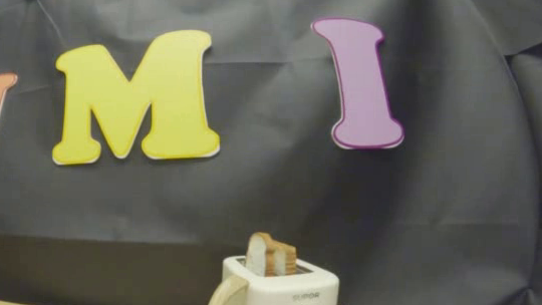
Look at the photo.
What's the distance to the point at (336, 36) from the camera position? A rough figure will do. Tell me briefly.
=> 63 centimeters or so.
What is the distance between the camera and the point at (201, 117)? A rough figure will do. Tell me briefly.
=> Roughly 60 centimeters.
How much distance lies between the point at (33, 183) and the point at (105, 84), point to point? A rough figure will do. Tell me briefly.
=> About 28 centimeters.
